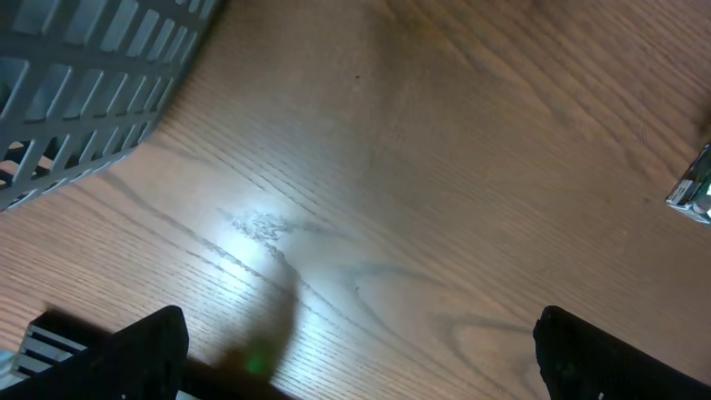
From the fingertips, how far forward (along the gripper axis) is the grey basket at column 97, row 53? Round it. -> Approx. 10 cm.
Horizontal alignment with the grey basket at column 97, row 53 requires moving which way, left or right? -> Left.
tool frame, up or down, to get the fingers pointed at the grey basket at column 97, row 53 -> Up.
